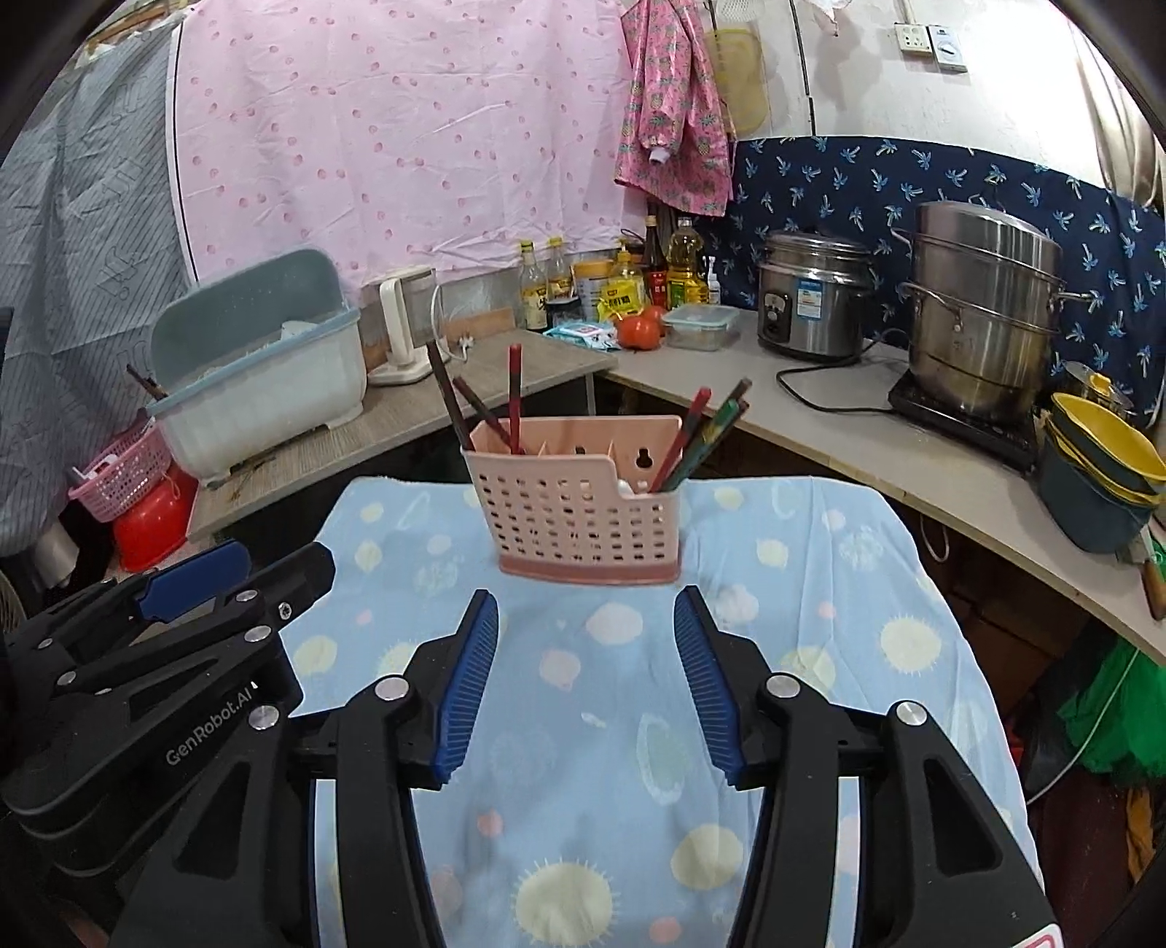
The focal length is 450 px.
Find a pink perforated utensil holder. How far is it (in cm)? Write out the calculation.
Position in the image: (560, 521)
Edge pixels: (480, 500), (678, 500)
Size in the image = 678 - 480 = 198 px
Physical size ≈ 18.1 cm
Distance = focal length × physical size / size in the image = 450 × 18.1 / 198 = 41.1 cm
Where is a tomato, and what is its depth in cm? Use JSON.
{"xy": [638, 330], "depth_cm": 91.6}
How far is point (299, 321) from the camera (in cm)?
72.0
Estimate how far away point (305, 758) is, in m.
0.06
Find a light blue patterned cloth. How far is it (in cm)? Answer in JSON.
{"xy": [584, 821], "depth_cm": 24.5}
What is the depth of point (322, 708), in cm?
32.3
